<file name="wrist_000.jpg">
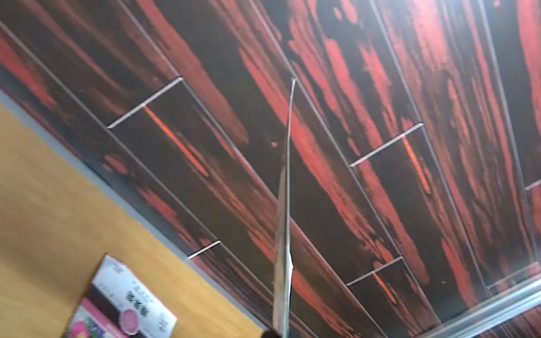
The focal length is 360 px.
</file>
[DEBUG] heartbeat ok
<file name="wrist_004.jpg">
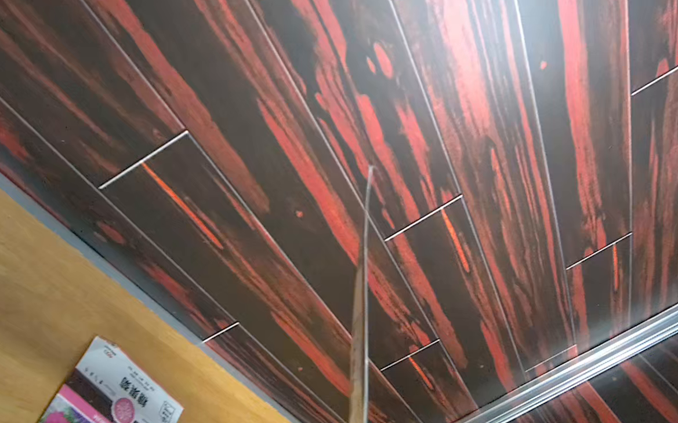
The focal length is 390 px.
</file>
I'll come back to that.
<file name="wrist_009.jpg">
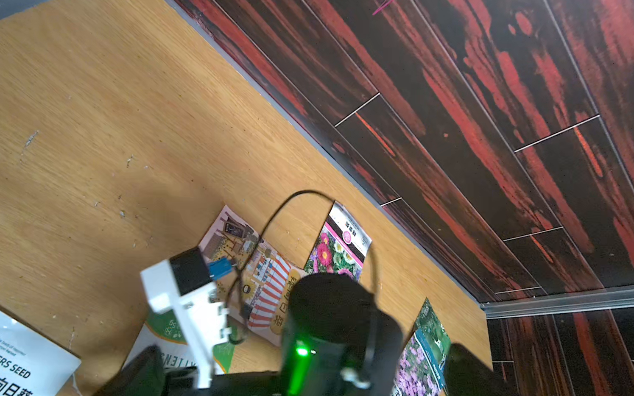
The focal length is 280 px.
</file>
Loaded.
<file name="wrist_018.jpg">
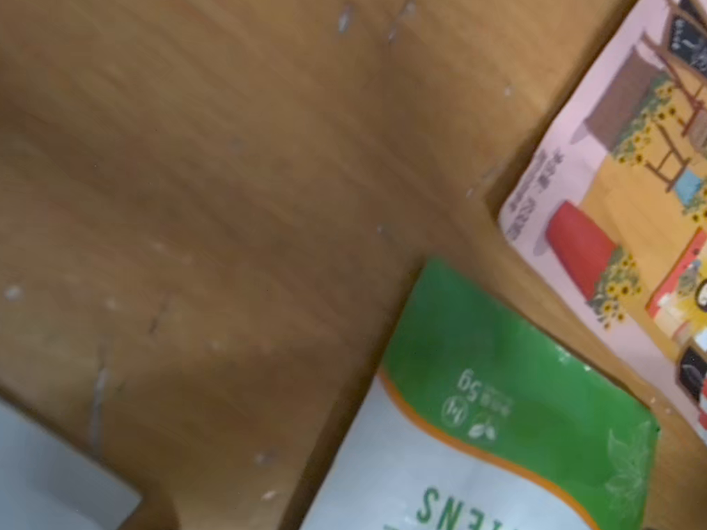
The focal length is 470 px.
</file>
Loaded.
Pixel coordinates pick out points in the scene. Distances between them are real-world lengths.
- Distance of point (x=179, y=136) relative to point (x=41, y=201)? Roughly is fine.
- Around 3 cm.
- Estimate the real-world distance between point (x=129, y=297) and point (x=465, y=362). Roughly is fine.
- Around 8 cm.
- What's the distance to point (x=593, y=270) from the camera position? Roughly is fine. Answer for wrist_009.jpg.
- Around 69 cm.
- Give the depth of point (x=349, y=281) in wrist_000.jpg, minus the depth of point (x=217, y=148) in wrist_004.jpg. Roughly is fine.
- 25 cm.
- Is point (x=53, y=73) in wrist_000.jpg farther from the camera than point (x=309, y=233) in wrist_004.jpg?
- Nope.
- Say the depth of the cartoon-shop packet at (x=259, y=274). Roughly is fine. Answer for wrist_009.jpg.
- Around 39 cm.
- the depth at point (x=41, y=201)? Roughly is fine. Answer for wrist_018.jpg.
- Around 10 cm.
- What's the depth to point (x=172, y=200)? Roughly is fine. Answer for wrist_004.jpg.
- Around 42 cm.
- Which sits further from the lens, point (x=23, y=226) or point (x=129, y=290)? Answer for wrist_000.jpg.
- Point (x=129, y=290).
